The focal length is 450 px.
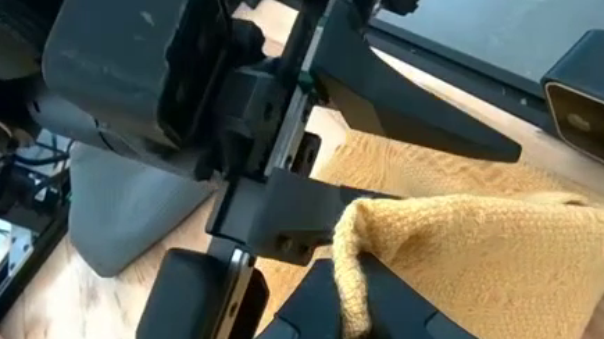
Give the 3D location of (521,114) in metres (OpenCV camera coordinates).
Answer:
(0.115, -0.029, 0.236)

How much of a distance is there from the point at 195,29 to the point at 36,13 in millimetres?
74

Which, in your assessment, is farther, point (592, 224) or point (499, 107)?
point (499, 107)

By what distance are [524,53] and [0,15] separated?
4.209ft

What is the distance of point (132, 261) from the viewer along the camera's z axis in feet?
1.315

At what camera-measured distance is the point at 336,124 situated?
32.1cm

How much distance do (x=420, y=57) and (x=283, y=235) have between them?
19.4 centimetres

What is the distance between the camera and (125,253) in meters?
0.388

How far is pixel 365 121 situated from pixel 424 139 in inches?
0.95

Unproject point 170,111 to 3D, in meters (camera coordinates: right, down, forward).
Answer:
(-0.037, -0.016, 0.126)

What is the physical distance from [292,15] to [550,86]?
0.298m

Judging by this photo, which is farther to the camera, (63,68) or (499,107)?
(499,107)

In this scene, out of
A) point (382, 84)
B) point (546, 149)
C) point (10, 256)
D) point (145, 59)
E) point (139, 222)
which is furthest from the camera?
point (10, 256)

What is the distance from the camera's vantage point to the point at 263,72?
0.164 metres

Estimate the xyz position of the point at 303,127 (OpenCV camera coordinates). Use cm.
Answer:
(0.1, -1.7, 18.1)

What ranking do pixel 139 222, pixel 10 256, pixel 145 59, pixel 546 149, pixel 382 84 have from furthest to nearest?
pixel 10 256 > pixel 139 222 > pixel 546 149 > pixel 382 84 > pixel 145 59

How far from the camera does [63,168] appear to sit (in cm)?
55.9

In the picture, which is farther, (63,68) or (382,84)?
(382,84)

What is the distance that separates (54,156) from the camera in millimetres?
570

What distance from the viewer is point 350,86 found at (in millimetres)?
164

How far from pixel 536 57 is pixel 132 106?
1.266 meters

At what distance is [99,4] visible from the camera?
0.122 meters

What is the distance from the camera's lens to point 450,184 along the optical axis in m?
0.239
